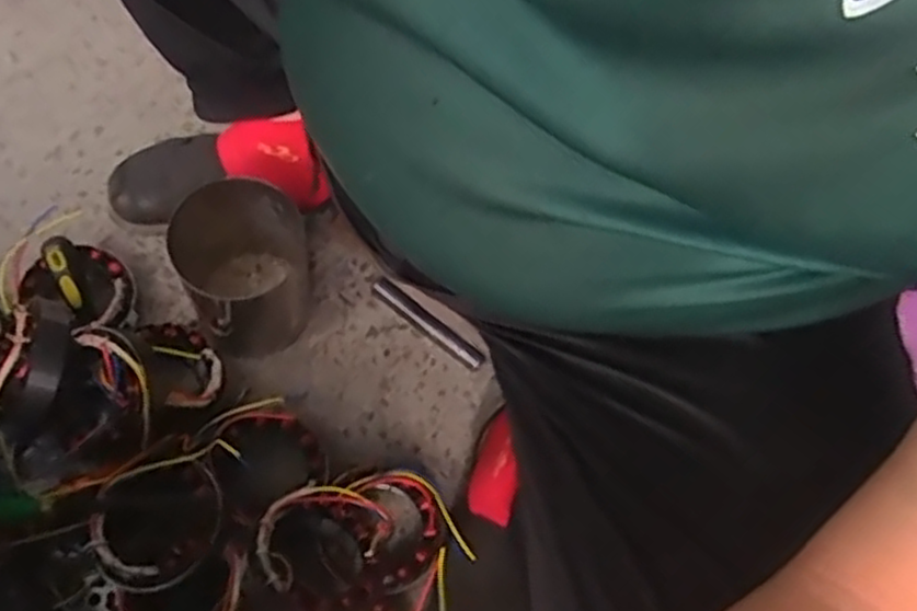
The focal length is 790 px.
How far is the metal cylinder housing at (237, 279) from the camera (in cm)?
78.1
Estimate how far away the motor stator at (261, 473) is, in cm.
75.7
